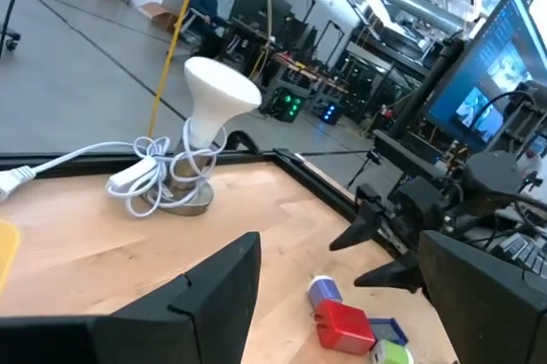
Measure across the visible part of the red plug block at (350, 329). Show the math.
True span ≈ 6.3 cm
Edges: (315, 320), (373, 335)
Span in pixels = sqrt((373 - 315)^2 + (335 - 320)^2) = 60 px
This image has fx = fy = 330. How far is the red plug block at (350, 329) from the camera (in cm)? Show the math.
Distance from the camera = focal length * true span / span in pixels = 330 * 6.3 / 60 = 34.6 cm
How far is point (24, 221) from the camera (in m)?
0.28
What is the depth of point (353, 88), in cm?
516.4
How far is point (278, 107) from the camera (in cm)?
474.7
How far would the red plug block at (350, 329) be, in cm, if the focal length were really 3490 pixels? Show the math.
Distance from the camera = focal length * true span / span in pixels = 3490 * 6.3 / 60 = 366.4 cm
